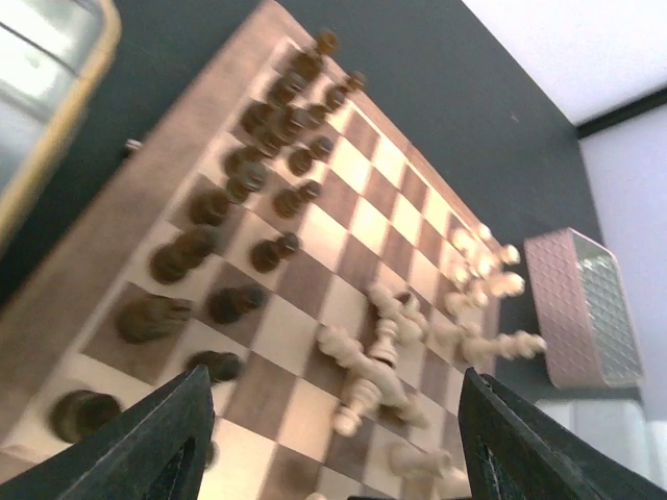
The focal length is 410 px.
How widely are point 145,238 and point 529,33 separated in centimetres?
72.6

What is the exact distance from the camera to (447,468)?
0.206 meters

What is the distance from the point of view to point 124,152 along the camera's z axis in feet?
0.634

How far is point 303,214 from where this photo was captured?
22.7cm

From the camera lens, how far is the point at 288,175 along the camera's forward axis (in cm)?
22.7

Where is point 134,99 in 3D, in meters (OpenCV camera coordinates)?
(-0.101, -0.077, 0.204)

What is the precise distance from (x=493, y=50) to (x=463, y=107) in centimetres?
20.4

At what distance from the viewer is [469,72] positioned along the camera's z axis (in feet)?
1.686

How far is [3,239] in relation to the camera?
120 mm

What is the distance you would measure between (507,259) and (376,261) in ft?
0.430

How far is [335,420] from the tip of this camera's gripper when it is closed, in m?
0.114

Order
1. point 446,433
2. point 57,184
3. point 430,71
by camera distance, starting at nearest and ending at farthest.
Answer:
point 57,184 → point 446,433 → point 430,71

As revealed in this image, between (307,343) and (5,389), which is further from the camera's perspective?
(307,343)

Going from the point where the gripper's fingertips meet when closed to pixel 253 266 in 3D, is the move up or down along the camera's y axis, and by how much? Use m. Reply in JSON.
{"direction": "up", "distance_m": 0.027}

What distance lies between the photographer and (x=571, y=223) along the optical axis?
63.2 centimetres

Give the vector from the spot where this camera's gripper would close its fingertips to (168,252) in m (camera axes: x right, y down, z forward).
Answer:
(-0.063, -0.033, 0.057)

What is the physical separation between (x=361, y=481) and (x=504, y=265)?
0.305m

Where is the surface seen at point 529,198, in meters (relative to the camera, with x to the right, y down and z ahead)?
(0.258, -0.072, 0.539)

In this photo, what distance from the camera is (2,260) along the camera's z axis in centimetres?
15.2

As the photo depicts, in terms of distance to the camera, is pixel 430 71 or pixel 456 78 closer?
pixel 430 71

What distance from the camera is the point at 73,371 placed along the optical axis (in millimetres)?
138

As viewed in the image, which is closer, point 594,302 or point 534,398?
point 534,398

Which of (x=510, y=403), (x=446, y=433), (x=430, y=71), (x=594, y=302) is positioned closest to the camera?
(x=510, y=403)

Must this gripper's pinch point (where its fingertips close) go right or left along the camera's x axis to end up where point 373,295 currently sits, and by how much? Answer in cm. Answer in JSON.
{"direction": "right", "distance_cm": 2.2}

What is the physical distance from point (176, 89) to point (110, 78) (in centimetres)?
3.3

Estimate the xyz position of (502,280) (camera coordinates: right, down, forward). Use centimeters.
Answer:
(12.7, 2.1, 30.8)

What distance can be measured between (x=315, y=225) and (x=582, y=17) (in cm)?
66.6
